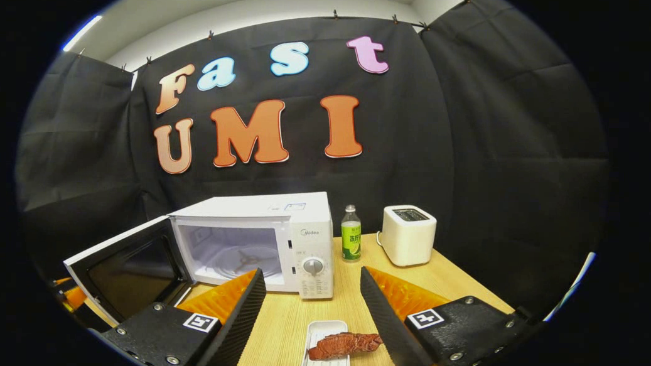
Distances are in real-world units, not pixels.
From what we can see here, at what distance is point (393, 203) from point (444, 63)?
2.949 feet

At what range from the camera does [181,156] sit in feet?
2.53

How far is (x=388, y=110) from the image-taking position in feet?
2.68

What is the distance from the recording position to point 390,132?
2.713 feet

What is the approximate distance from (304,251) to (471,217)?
32.38 inches

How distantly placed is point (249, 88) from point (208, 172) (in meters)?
0.48

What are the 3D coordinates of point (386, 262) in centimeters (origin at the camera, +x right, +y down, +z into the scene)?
(19.8, 28.5, 57.6)

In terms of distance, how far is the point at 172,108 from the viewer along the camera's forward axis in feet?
2.37

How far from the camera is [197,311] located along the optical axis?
7.1 cm

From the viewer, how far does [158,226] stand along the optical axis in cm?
33.2

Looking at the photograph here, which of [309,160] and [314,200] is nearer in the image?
[314,200]

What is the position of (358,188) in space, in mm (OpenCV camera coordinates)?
(140, 27, 849)

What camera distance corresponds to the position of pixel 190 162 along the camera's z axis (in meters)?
0.79

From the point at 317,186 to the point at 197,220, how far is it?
0.53 meters

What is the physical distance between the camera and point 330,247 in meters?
0.38

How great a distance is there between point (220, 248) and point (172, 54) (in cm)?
120.7

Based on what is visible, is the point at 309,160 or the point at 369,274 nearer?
the point at 369,274

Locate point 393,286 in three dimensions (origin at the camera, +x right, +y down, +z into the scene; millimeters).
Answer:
(46, 76, 110)

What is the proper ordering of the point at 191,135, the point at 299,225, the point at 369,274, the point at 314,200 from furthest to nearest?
the point at 191,135 → the point at 314,200 → the point at 299,225 → the point at 369,274

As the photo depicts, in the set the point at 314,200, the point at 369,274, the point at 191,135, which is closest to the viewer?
the point at 369,274

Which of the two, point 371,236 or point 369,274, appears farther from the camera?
point 371,236

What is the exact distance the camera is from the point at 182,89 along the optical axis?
71.4 cm

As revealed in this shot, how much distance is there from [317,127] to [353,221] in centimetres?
47.3
